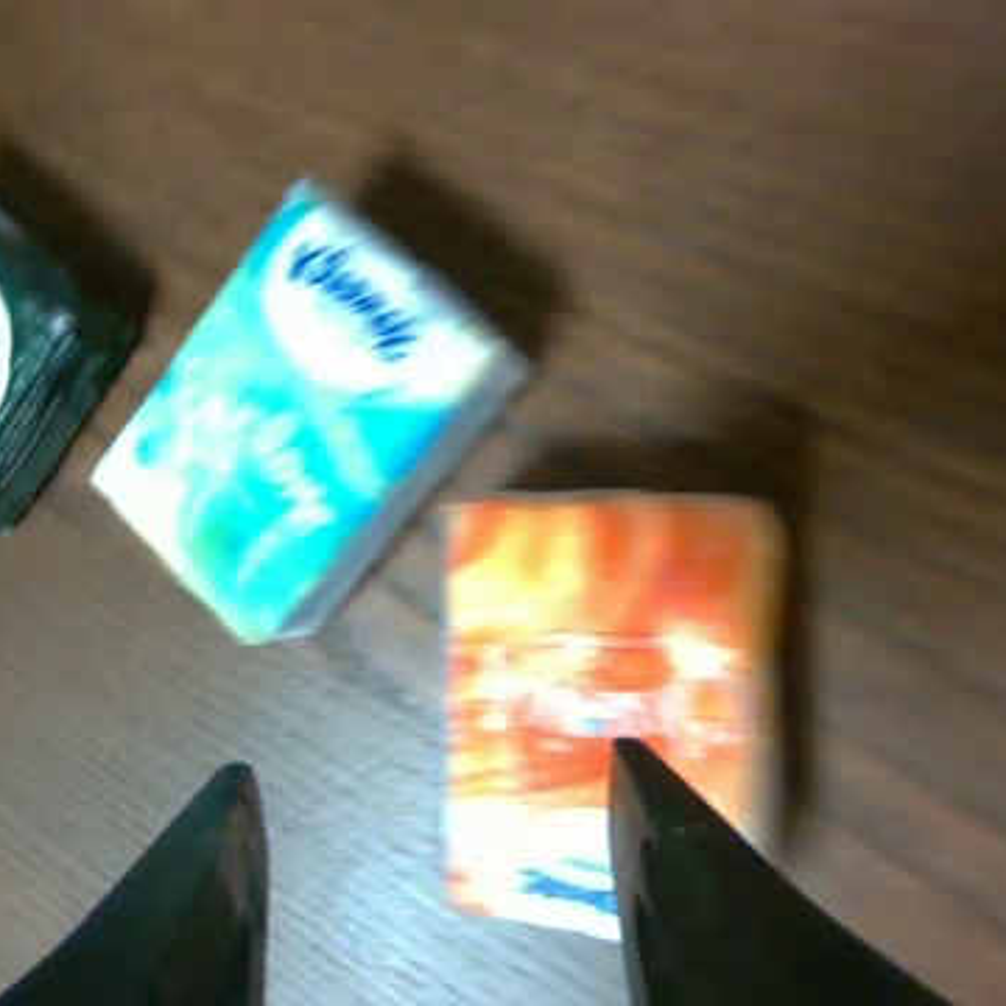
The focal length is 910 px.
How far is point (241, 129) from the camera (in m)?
0.20
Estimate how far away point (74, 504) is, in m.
0.22
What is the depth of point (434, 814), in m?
0.19
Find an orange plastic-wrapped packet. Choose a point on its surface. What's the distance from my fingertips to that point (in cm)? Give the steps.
Where the fingertips would meet: at (406, 831), depth ≈ 9.5 cm
Orange plastic-wrapped packet: at (613, 585), depth ≈ 14.7 cm
Ahead = object depth − fingertip depth = 14.7 − 9.5 = 5.2 cm
Right of the fingertips ≈ 3.3 cm
Down from the fingertips ≈ -2.1 cm
Distance = √(ahead² + right² + down²) = √(5.2² + 3.3² + (-2.1)²) = 6.5 cm
